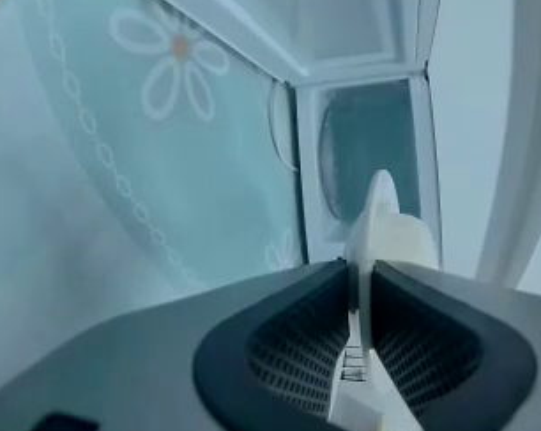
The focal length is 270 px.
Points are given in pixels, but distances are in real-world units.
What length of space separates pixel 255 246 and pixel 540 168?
1014 millimetres

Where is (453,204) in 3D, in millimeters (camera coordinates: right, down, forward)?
(715, -9, 912)

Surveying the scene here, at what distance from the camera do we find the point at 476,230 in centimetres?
98.0

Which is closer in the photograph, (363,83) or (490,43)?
(363,83)

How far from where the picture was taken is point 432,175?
0.38 meters

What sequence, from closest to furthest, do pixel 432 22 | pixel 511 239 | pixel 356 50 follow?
pixel 432 22 < pixel 356 50 < pixel 511 239

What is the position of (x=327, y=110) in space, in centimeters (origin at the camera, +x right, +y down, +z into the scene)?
(10.0, -19.2, 45.9)

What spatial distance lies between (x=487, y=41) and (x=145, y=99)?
2.692 ft

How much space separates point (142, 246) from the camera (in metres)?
0.24

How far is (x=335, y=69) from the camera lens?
36.5 cm

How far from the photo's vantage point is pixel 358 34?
261mm

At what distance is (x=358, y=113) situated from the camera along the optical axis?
432mm

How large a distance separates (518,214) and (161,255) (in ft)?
4.19

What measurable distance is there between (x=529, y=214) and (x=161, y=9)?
51.17 inches

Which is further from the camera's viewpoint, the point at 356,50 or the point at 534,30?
the point at 534,30

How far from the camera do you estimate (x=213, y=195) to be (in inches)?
12.39

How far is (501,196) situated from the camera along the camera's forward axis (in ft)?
2.68

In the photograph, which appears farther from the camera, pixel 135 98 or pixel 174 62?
pixel 174 62

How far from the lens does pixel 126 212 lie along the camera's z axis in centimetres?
22.2

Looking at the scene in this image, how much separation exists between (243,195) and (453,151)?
0.78 meters

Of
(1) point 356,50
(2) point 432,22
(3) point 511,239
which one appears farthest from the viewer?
(3) point 511,239

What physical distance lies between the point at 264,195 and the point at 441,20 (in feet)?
2.15

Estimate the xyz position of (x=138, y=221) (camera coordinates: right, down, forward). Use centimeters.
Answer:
(-11.0, 0.9, 23.4)
